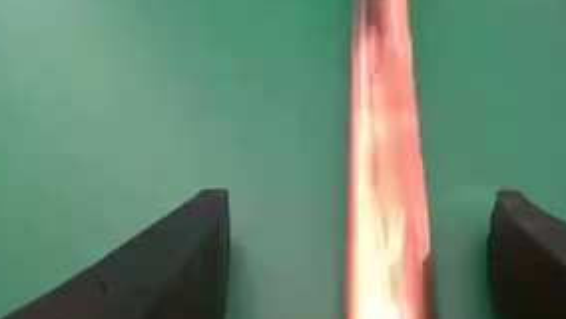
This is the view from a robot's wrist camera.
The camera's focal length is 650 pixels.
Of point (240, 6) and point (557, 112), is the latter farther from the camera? No
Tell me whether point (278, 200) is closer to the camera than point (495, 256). No
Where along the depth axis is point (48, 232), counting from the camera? Roughly 4.9 inches
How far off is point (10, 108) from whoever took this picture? Roughly 5.5 inches
